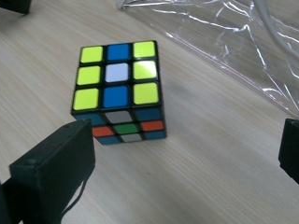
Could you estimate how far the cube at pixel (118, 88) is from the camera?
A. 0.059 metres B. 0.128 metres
B.
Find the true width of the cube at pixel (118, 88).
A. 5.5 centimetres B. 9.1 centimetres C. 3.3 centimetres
A.
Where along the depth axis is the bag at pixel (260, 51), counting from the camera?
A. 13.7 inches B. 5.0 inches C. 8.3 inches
C.
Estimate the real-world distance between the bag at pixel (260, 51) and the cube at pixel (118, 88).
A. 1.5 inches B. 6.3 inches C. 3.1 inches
B.
